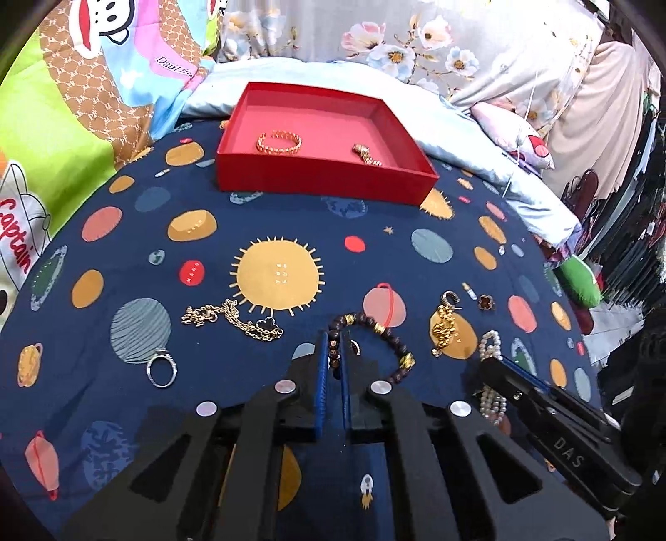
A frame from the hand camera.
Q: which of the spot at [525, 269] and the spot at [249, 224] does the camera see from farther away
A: spot at [525, 269]
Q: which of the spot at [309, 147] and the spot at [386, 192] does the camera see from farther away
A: spot at [309, 147]
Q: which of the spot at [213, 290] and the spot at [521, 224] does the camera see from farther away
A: spot at [521, 224]
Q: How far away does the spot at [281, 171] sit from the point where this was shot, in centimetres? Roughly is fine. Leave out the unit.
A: 23
